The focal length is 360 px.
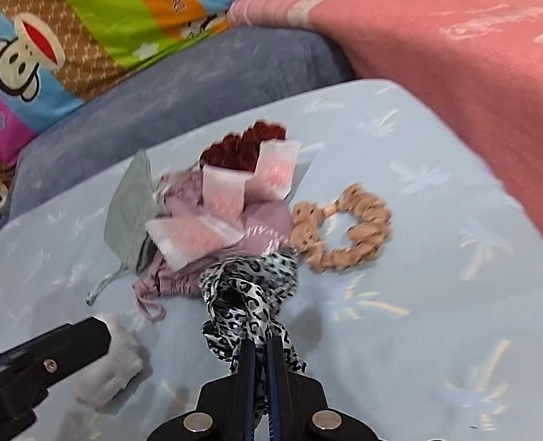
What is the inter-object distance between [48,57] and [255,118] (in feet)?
2.092

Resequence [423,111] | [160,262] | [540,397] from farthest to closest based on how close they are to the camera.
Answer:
[423,111] → [160,262] → [540,397]

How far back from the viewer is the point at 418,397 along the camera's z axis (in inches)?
6.25

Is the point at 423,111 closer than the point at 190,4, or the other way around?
the point at 423,111

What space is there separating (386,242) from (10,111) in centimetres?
89.0

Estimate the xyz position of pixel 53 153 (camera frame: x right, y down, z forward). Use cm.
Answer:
(-41.9, -14.2, 60.4)

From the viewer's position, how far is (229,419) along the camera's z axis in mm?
73

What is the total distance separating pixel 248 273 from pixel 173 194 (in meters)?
0.149

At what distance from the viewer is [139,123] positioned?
0.580 metres

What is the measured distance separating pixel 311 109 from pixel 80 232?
0.298 metres

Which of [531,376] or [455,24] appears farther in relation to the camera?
[455,24]

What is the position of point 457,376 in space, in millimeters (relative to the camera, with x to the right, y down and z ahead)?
(99, 79, 159)

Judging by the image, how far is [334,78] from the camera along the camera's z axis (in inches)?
26.71

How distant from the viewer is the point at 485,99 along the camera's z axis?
1.206 feet

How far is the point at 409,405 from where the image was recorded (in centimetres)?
15.7

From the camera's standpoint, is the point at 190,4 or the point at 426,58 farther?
the point at 190,4

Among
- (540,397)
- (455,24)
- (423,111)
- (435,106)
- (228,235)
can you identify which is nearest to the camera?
(540,397)

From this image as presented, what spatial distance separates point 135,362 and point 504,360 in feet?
0.732

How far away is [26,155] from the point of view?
731 millimetres

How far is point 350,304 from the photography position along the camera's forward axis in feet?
0.695

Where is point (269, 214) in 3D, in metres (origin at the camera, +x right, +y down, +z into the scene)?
(-0.002, -0.004, 0.266)

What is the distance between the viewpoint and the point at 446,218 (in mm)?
235

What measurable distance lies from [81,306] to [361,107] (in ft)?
1.131
